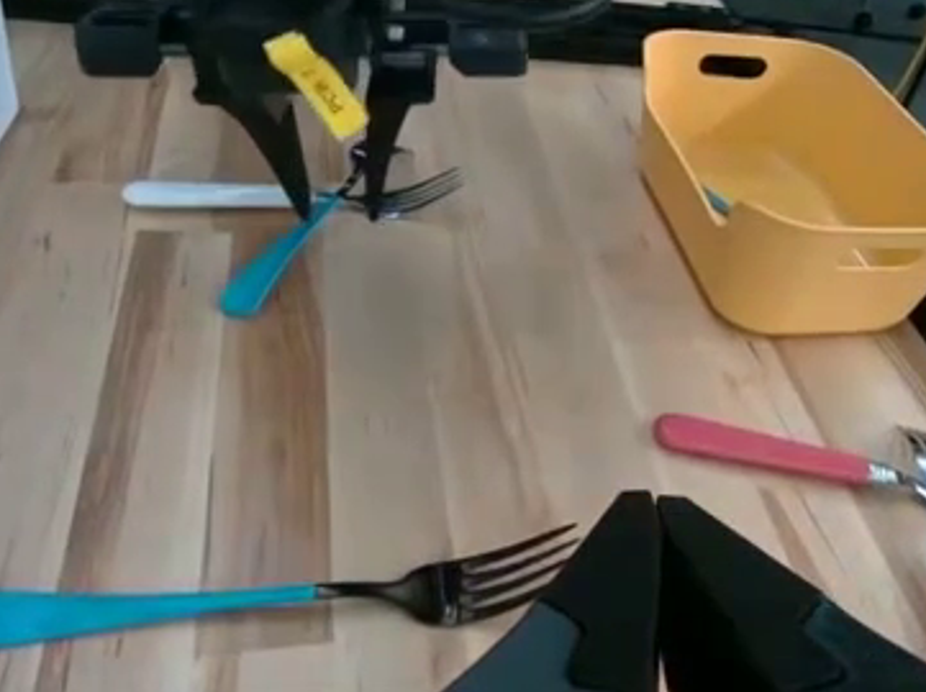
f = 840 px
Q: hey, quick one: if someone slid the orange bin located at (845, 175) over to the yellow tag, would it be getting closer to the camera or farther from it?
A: closer
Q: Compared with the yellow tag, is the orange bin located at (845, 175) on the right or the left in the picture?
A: right
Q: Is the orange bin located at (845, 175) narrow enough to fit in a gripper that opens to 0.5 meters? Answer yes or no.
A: yes
